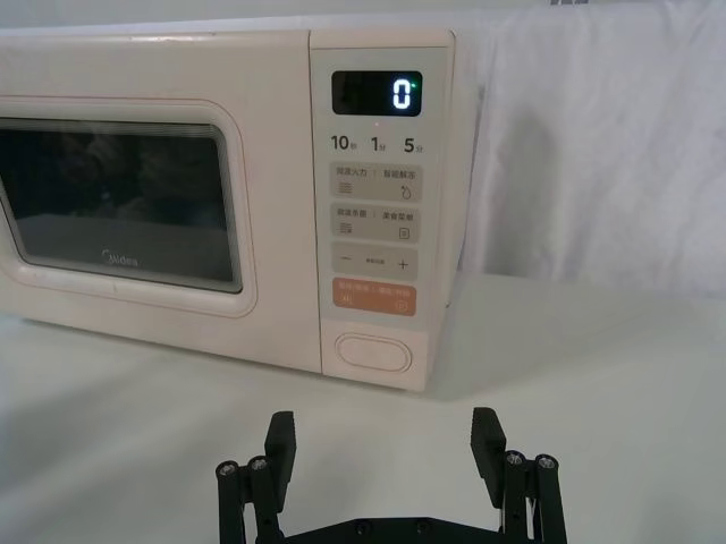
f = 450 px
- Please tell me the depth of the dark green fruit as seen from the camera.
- No dark green fruit in view, so I can't say.
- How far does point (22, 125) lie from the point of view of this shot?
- 33.0 cm.
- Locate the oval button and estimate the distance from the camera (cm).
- (374, 353), 32.7 cm
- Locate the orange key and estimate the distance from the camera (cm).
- (374, 297), 30.8 cm
